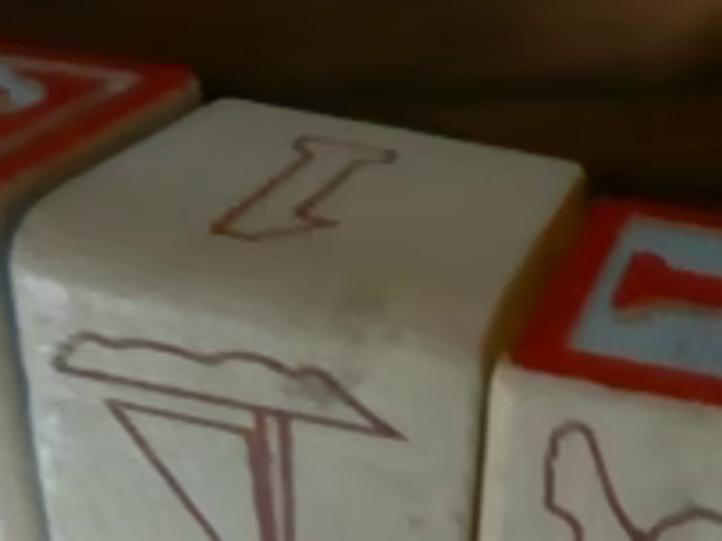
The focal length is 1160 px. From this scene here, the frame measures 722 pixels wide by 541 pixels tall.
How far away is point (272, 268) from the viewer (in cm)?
7.3

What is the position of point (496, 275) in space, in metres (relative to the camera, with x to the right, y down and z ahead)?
(0.008, 0.000, 0.072)

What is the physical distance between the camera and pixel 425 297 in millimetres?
70

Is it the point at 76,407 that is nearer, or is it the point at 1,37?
the point at 76,407

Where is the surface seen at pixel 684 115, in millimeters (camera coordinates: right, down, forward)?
(25, -12, 86)

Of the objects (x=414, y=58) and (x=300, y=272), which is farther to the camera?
(x=414, y=58)

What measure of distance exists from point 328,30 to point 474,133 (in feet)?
0.045

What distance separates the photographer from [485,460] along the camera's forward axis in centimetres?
7.1

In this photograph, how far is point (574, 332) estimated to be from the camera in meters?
0.071

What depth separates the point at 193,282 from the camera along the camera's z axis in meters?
0.074

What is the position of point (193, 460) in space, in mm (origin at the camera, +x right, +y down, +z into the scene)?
(-10, 12, 78)

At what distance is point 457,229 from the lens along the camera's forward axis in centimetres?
7.7

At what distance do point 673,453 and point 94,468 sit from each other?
0.039 metres

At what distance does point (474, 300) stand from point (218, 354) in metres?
0.016

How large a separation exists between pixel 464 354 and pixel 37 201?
0.030m

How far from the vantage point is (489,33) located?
90 mm

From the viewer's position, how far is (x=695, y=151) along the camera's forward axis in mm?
87

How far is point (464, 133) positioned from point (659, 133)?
0.052ft

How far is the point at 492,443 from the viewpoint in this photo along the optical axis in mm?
70

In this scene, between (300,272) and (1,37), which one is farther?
(1,37)

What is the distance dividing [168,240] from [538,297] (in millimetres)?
23
